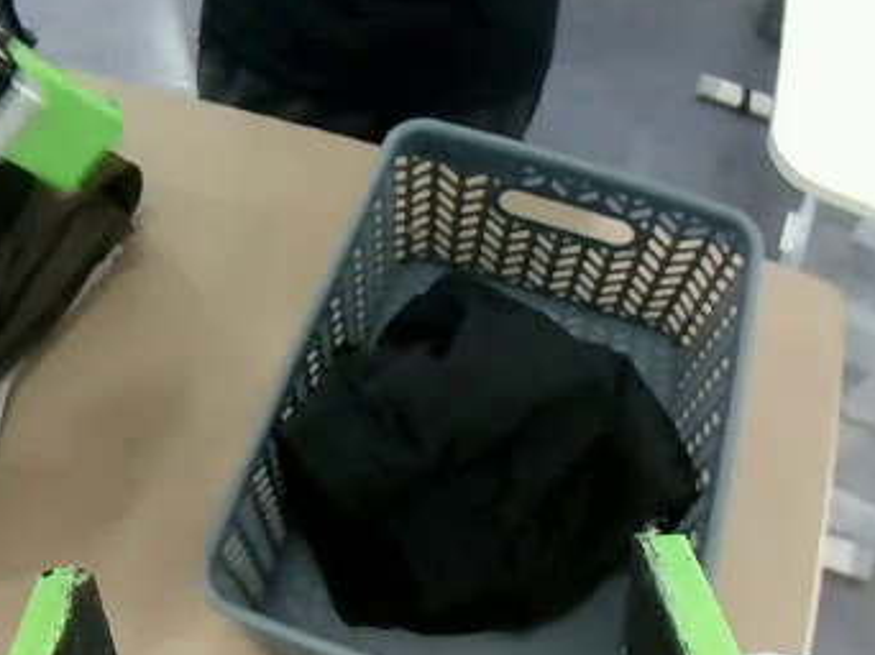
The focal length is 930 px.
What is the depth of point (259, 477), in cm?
43.9
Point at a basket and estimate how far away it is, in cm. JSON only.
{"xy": [646, 269], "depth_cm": 56.8}
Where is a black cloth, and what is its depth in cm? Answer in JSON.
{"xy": [474, 466], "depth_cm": 42.9}
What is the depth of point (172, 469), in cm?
54.8
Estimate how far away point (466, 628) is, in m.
0.501
